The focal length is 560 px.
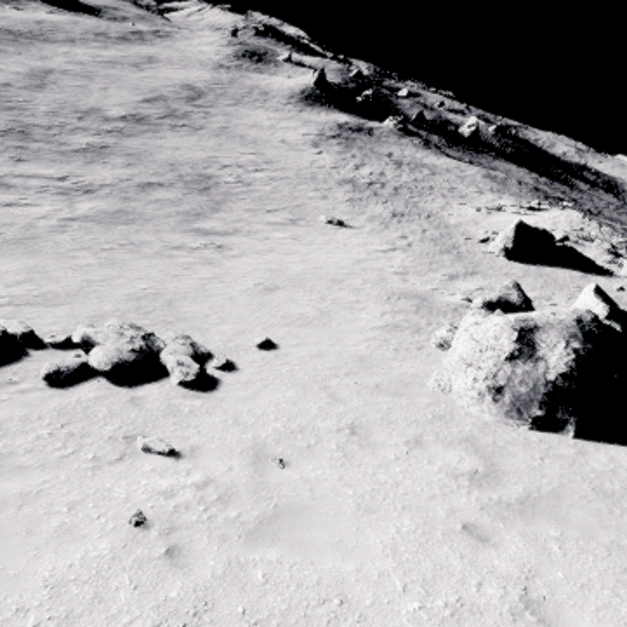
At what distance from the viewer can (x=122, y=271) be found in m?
19.2

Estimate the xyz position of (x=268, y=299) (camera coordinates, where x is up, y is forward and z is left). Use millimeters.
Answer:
(539, 19040, 1601)

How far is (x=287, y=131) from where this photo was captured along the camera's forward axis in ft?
198

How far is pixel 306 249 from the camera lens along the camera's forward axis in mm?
28549

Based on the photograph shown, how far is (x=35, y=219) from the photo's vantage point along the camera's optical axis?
23819 mm

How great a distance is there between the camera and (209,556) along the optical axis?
24.0 ft

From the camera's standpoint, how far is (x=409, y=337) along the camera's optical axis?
1735 centimetres

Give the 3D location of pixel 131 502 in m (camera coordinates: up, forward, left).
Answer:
(-2.62, 7.99, 2.60)

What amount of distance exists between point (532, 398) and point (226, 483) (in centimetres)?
692

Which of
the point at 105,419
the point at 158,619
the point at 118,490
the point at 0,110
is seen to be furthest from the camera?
the point at 0,110

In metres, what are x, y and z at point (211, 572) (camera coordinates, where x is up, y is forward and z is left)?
(-3.03, 7.08, 1.28)

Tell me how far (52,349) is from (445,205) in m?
37.5

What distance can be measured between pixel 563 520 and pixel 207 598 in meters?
5.57

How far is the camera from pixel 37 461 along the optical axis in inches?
334

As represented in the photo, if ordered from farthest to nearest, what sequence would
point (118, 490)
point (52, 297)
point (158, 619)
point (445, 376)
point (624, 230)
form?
1. point (624, 230)
2. point (52, 297)
3. point (445, 376)
4. point (118, 490)
5. point (158, 619)

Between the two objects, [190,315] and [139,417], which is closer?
[139,417]

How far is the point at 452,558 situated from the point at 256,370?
244 inches

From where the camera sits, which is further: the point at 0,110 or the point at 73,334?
the point at 0,110

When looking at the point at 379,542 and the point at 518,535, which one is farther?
the point at 518,535

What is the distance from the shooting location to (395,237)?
35.2 m

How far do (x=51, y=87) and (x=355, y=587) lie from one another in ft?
193

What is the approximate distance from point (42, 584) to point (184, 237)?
68.7ft

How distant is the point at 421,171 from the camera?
189 ft
